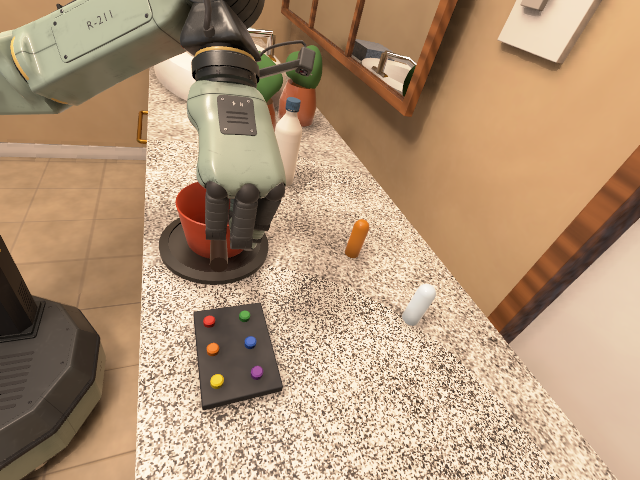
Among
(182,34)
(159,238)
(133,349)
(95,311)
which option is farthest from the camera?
(95,311)

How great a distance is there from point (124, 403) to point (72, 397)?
0.752 ft

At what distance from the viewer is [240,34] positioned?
308 millimetres

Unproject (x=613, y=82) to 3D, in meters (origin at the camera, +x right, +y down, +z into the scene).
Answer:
(0.517, -0.278, 0.592)

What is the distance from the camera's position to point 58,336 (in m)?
1.038

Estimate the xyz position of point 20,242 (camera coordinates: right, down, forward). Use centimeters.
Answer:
(-140.9, 1.2, 158.2)

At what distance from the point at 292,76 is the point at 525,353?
37.68 inches

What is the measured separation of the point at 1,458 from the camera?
842 mm

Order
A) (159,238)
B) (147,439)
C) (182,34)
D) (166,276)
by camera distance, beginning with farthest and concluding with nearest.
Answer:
(159,238) > (166,276) > (147,439) > (182,34)

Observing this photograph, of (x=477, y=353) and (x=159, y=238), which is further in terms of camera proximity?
(x=159, y=238)

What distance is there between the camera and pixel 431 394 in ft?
1.596

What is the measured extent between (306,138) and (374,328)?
2.289ft

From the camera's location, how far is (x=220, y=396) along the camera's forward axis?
1.343 feet

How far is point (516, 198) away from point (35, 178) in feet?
7.893

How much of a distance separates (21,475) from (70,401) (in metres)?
0.210

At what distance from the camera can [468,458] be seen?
0.430 meters

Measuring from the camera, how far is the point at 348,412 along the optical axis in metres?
0.441

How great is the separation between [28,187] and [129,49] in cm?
209.2

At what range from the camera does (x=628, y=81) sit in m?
0.573

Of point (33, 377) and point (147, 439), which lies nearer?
point (147, 439)

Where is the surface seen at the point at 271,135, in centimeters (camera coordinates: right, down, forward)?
(-4.7, -10.2, 32.9)

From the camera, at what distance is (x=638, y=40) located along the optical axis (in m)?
0.557

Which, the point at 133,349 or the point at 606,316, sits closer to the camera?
the point at 606,316
